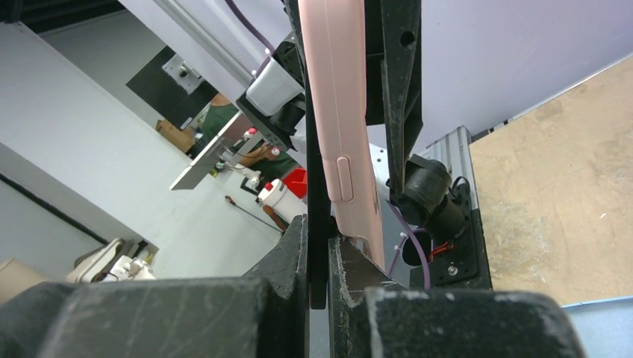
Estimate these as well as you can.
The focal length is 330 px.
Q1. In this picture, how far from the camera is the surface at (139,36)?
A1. 3273 millimetres

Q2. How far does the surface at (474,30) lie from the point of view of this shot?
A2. 595 millimetres

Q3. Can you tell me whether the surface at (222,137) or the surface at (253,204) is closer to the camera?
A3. the surface at (222,137)

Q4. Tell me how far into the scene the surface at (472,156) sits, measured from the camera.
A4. 645 millimetres

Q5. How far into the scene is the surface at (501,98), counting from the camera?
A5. 660 millimetres

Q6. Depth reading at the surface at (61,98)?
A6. 2441 millimetres

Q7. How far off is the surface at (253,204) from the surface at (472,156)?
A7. 2837 millimetres

